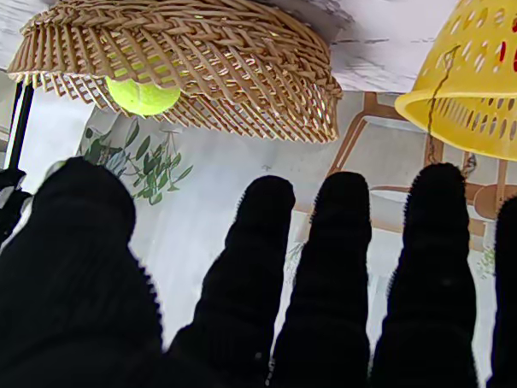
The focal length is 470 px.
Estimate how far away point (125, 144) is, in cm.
105.8
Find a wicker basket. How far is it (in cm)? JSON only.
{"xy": [197, 40], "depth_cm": 27.8}
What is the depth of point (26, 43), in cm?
36.2
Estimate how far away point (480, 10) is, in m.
0.187
